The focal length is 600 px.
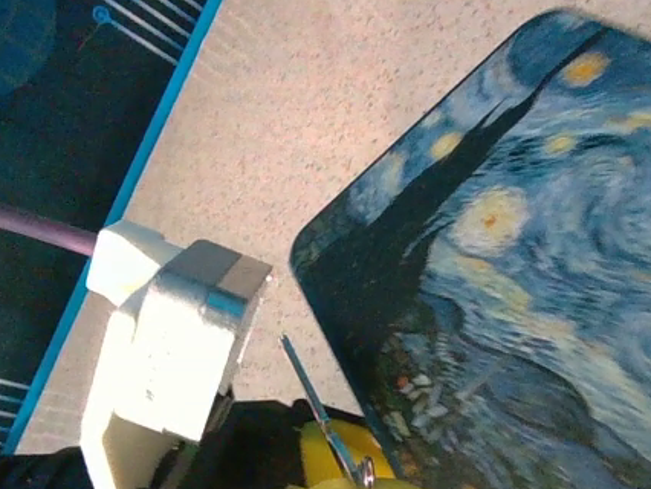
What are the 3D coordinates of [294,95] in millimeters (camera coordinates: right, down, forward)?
(-24, -116, 483)

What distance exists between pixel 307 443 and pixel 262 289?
61 millimetres

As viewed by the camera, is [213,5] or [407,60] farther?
[213,5]

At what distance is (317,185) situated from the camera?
0.407 m

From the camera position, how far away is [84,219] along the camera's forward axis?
0.736 metres

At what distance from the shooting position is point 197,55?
0.690 m

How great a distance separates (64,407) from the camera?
591 mm

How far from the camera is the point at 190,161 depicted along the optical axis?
1.936ft

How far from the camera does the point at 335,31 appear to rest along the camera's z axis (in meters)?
0.471

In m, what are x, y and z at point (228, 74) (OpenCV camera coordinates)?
(-0.094, -0.165, 0.603)

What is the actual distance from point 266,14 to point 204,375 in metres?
0.510

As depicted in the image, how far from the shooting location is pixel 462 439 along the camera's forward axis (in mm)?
154

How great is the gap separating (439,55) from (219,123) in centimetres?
26.6

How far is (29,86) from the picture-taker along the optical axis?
682 mm

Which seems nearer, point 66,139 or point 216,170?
point 216,170

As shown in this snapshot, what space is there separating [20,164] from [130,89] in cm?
15.3

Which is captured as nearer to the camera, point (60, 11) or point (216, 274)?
point (216, 274)
